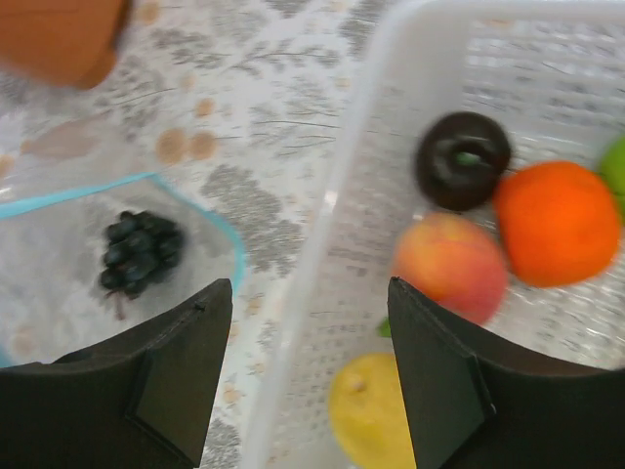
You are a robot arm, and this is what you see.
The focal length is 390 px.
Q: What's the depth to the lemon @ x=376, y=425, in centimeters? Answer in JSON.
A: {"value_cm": 22.2}
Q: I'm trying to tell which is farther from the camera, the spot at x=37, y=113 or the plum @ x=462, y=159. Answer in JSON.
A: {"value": "spot at x=37, y=113"}
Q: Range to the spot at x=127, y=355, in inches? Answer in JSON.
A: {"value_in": 3.0}
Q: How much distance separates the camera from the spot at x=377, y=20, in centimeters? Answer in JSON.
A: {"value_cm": 32.4}
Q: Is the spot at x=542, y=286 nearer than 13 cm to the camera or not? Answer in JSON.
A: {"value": false}
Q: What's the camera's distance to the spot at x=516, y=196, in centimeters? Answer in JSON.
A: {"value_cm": 21.5}
